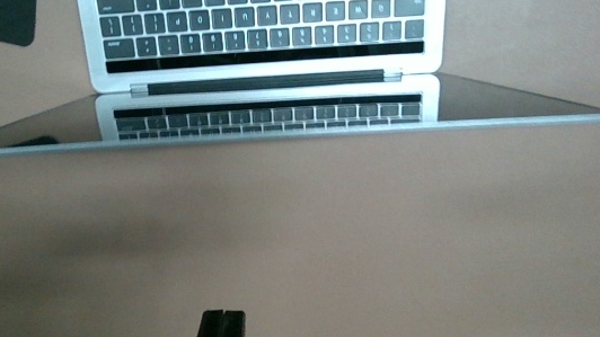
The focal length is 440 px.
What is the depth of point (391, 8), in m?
0.360
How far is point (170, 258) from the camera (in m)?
0.435
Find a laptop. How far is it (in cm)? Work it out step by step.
Position in the image: (237, 3)
Opposite edges: (80, 18), (443, 18)
Size in the image = 443 - 80 = 363 px
Real size: about 30.2 cm
Distance from the camera = focal length * real size / size in the image = 440 * 30.2 / 363 = 36.6 cm
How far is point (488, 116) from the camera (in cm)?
20.4
